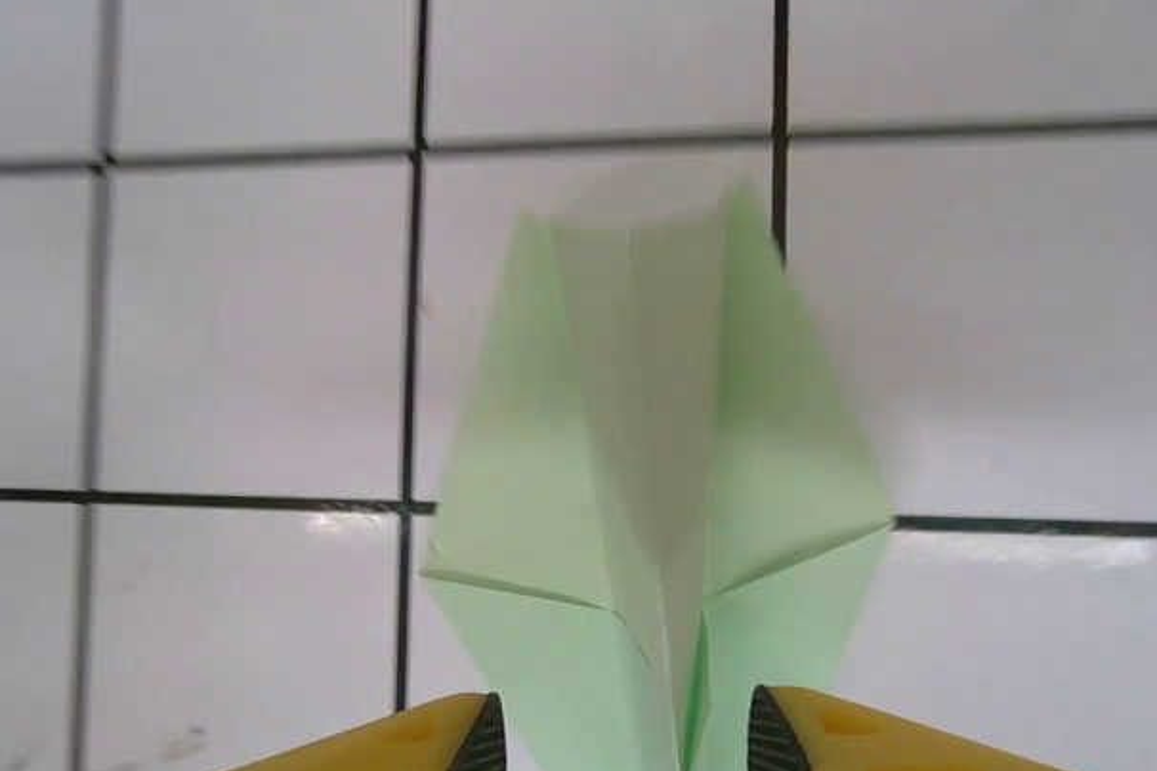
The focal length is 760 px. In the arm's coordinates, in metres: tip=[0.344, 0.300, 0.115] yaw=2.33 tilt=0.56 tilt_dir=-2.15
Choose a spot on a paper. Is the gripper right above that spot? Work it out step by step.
Paper: pixel (663, 520)
Where the gripper would land: (684, 612)
Error right in the picture ≈ -0.005 m
Error up in the picture ≈ 0.024 m
Picture right, in the arm's axes = (cos(yaw), sin(yaw)) = (cos(2.33), sin(2.33)) = (-0.688, 0.725)
Picture up, in the arm's axes = (-sin(yaw), cos(yaw)) = (-0.725, -0.688)
Move = error right × picture right + error up × picture up = -0.005 × (-0.688, 0.725) + 0.024 × (-0.725, -0.688) = (-0.014, -0.020) m
Target = tip + move = (0.344, 0.300) + (-0.014, -0.020) = (0.330, 0.280) m
Length of the move = √((-0.014)² + (-0.020)²) = 0.024 m
Lined up (within 0.02 m)? 0.024 ≥ 0.02, so no
